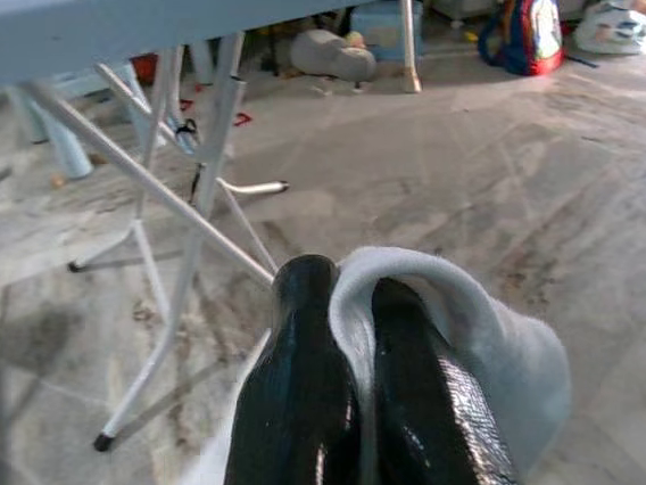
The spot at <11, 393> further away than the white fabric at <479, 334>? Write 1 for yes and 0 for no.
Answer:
1
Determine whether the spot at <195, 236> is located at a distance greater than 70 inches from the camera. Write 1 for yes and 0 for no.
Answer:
0
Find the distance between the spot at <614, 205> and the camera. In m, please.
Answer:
1.207
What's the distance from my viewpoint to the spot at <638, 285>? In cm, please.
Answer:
101.5
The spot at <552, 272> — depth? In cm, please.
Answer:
104.9
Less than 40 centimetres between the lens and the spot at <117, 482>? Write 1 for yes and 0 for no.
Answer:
0
